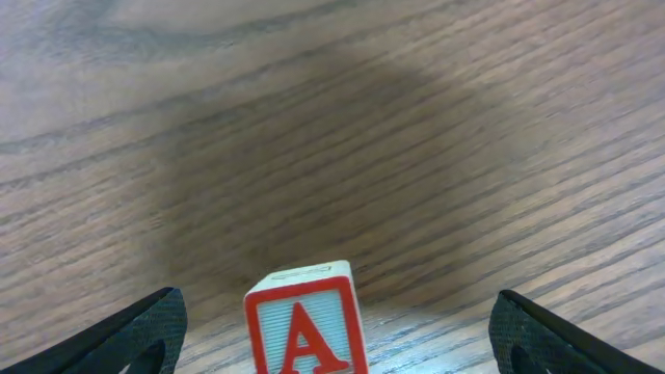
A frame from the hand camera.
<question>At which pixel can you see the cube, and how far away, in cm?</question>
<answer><307, 324>, 9 cm</answer>
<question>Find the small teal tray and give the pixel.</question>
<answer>The camera can't see the small teal tray from here.</answer>
